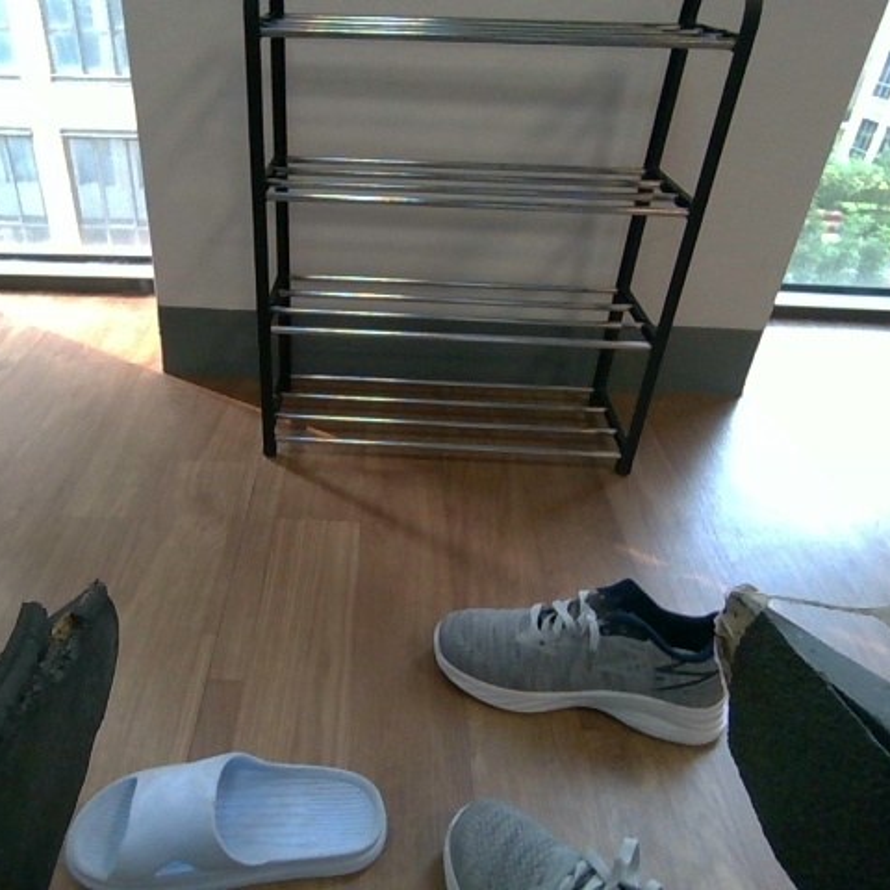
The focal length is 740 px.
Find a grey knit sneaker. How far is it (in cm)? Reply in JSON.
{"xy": [607, 649], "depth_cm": 64.0}
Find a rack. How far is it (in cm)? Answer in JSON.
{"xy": [351, 408], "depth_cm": 114.1}
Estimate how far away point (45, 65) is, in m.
1.447
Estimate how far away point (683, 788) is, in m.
0.617
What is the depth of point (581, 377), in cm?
119.1
